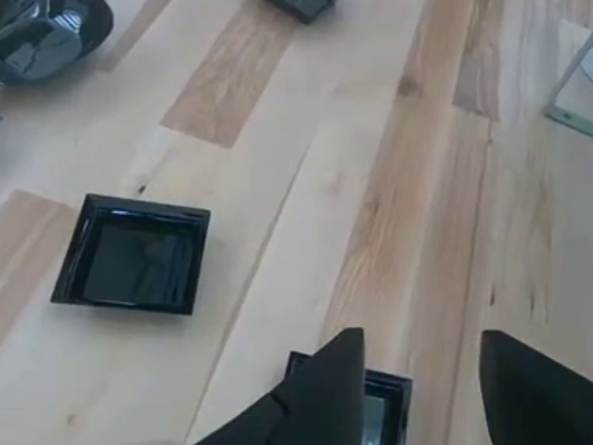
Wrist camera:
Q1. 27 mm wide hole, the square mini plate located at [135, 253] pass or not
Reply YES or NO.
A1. NO

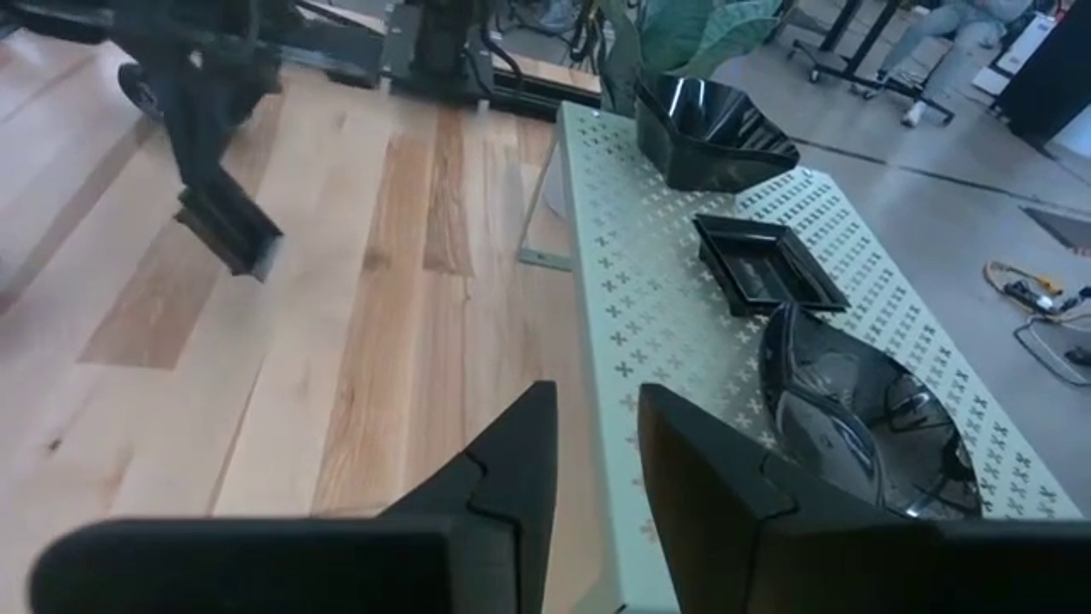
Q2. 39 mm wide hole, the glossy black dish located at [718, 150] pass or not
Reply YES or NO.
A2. NO

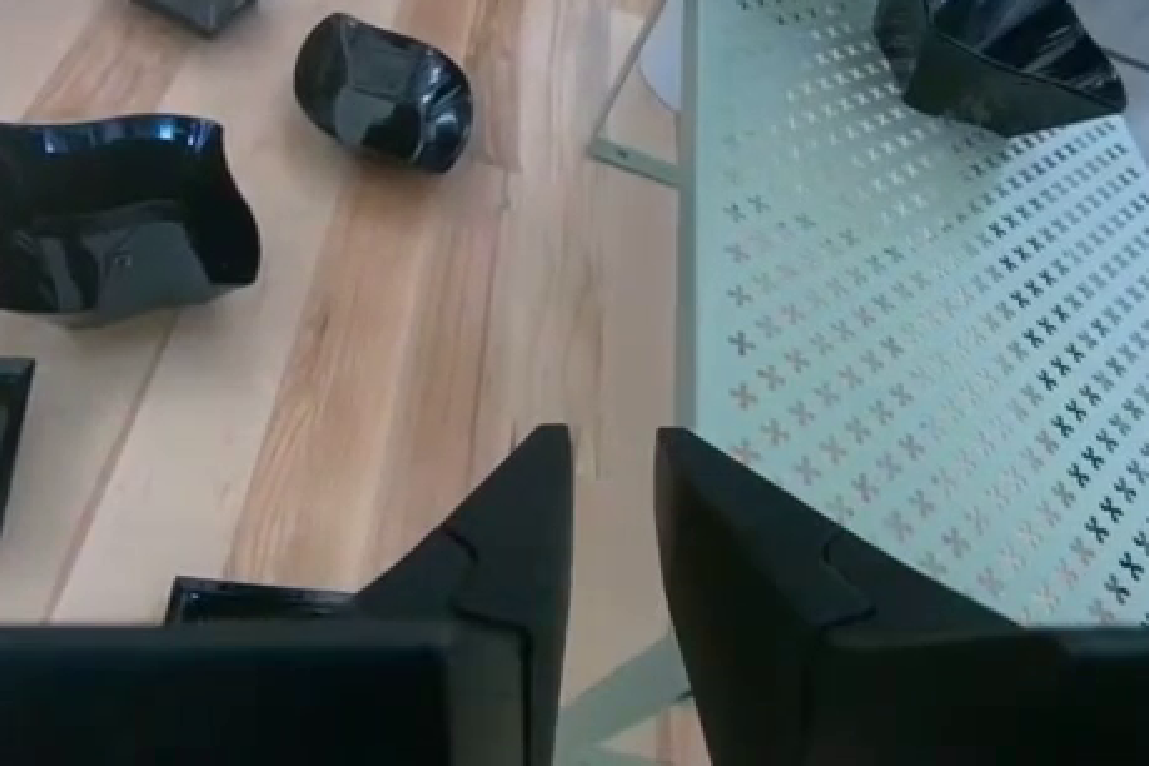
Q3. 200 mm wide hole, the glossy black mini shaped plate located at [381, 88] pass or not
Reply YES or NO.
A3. YES

